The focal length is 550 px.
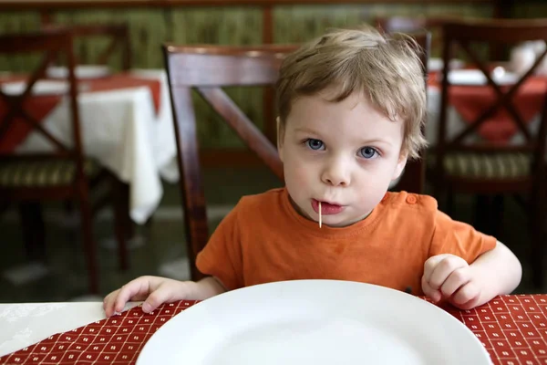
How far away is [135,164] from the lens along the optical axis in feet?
6.66

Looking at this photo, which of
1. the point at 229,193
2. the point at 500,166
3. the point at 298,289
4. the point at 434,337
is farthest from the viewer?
the point at 229,193

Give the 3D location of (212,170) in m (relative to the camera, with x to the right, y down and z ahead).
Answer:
(-0.43, -0.09, 3.92)

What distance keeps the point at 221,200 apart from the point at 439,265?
269 centimetres

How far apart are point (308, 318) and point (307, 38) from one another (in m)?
3.44

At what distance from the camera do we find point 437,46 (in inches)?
141

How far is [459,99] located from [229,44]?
2.14 meters

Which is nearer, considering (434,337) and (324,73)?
(434,337)

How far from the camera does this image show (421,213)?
792 millimetres

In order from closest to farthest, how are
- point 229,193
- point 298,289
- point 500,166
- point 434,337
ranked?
point 434,337 → point 298,289 → point 500,166 → point 229,193

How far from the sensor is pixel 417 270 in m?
0.79

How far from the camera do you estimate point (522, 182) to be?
2010 millimetres

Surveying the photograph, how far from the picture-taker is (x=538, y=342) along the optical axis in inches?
20.9

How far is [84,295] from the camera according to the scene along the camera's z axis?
7.20 feet

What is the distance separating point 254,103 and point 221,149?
1.32 ft

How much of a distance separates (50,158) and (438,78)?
1581 millimetres

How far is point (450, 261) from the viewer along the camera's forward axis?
0.64 metres

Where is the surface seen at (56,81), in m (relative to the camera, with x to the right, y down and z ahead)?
(-0.94, -0.44, 2.39)

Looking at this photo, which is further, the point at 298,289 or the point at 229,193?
the point at 229,193

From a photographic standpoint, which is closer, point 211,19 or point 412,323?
point 412,323

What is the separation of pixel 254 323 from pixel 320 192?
7.0 inches

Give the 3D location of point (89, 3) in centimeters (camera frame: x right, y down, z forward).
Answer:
(-127, -123, 378)

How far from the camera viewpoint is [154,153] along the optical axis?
2262 millimetres
